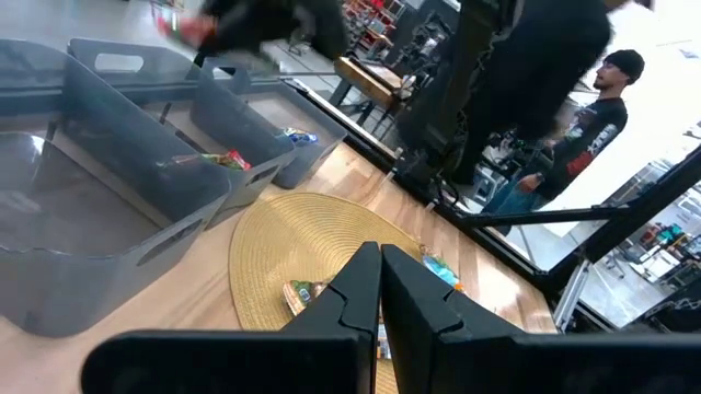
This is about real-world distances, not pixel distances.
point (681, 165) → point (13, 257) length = 820 mm
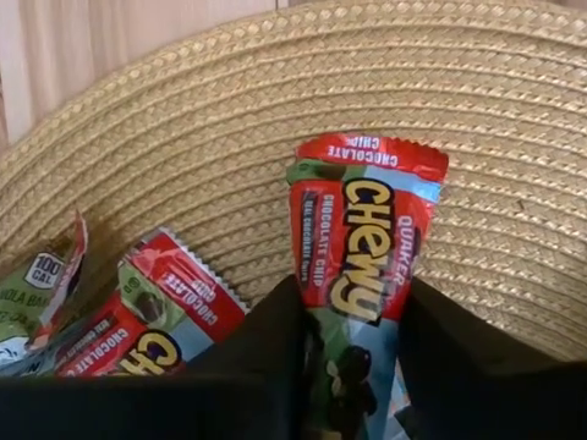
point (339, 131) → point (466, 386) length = 71 mm
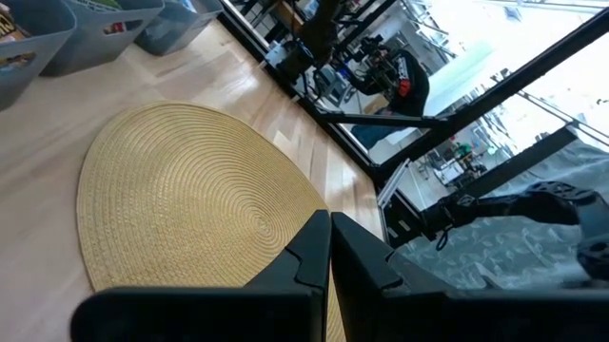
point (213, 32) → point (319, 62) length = 237 mm
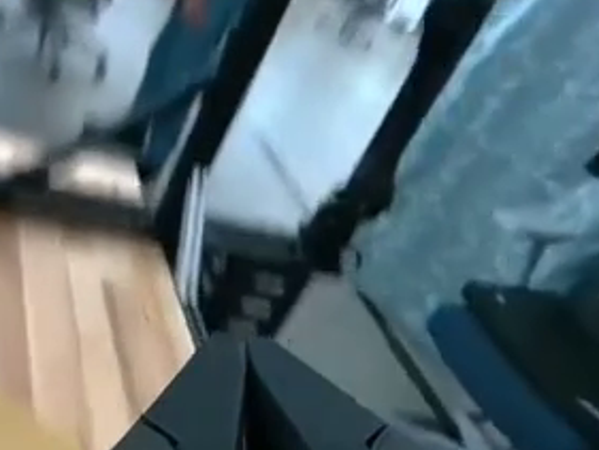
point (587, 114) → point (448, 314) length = 985 mm
